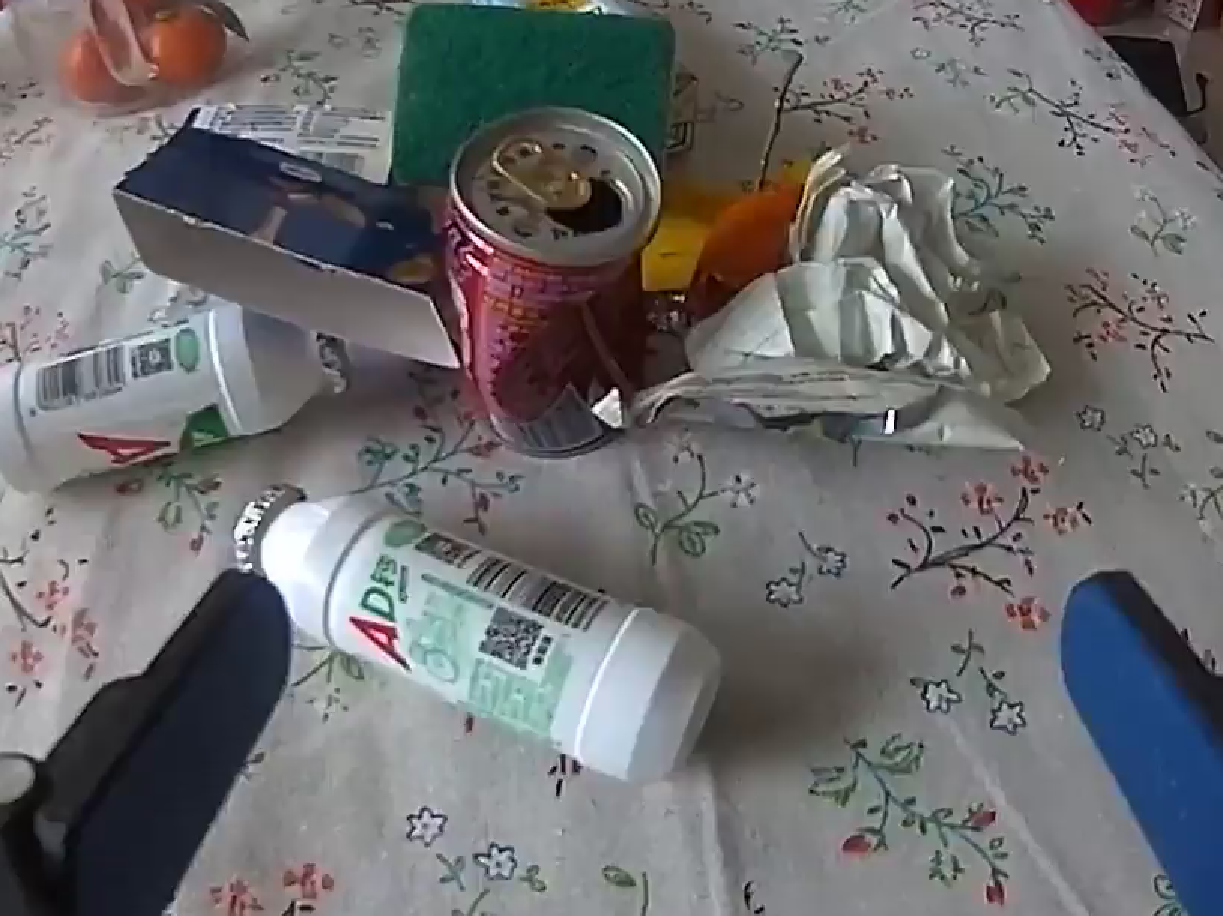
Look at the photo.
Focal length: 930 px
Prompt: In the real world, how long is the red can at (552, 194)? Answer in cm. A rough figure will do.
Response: 9 cm

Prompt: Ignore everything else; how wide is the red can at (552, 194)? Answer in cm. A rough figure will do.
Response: 4 cm

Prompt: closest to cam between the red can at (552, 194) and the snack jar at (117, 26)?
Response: the red can

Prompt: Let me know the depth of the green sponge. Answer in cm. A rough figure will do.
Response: 27 cm

